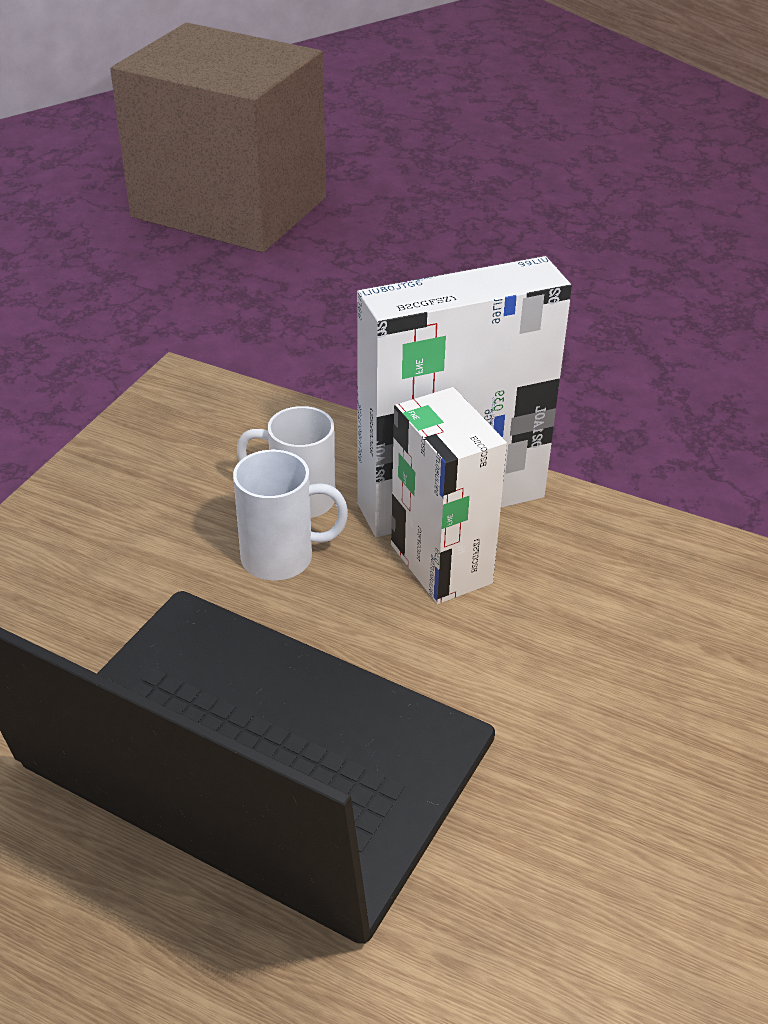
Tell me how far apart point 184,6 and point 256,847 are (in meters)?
3.93

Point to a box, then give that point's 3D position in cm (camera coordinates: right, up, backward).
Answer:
(468, 352), at (8.0, 15.0, -117.2)

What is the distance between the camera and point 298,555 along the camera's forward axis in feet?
4.04

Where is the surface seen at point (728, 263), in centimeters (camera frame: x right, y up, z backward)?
(95.6, 69.0, -345.0)

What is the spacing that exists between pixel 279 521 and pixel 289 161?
2452 mm

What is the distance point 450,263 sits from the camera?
11.259ft

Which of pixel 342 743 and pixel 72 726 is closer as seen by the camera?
pixel 72 726

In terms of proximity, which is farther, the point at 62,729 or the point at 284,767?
the point at 62,729

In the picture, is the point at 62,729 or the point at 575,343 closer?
the point at 62,729

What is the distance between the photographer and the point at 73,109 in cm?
414.9

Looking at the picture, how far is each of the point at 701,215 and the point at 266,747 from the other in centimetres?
298.5

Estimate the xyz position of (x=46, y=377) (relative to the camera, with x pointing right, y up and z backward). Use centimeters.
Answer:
(-81.7, 32.6, -300.8)

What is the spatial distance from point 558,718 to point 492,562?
0.18m

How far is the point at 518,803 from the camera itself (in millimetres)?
1045

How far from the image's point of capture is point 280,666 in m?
1.14

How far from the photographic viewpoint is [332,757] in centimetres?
106.2

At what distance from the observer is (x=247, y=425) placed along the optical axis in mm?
1427

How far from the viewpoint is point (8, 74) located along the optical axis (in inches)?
158.31
